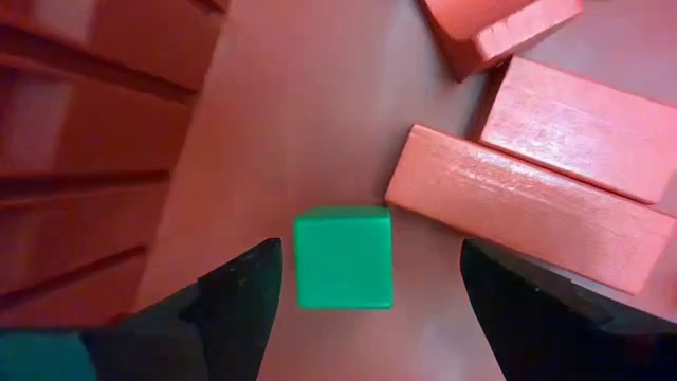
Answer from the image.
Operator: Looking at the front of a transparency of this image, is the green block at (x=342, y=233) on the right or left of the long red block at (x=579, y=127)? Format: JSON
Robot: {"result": "left"}
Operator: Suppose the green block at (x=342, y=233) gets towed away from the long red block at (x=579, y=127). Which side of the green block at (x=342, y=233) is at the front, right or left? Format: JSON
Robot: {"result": "left"}
